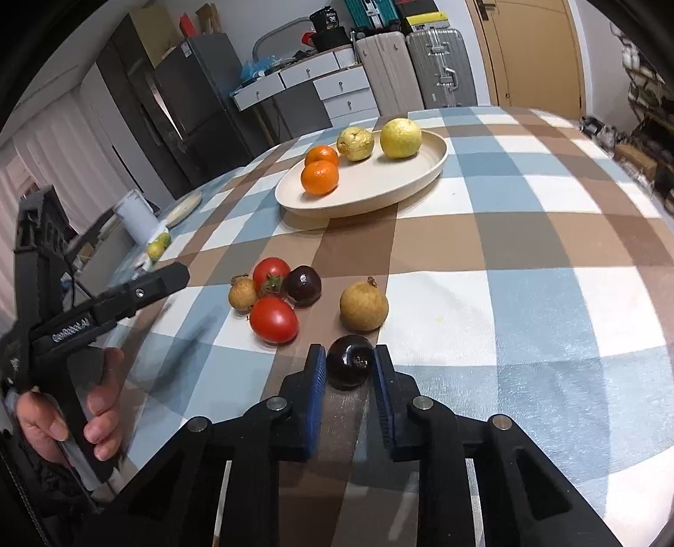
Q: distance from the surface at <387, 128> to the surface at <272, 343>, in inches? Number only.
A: 10.0
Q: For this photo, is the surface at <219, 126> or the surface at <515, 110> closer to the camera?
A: surface at <515, 110>
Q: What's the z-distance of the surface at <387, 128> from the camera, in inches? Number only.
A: 10.4
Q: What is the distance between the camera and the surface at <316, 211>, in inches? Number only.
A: 8.8
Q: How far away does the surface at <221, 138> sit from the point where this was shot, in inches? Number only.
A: 72.1
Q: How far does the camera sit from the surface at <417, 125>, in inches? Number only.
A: 10.3
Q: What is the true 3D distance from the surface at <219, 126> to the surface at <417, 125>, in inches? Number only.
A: 82.0
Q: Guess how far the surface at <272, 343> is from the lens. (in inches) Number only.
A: 6.7
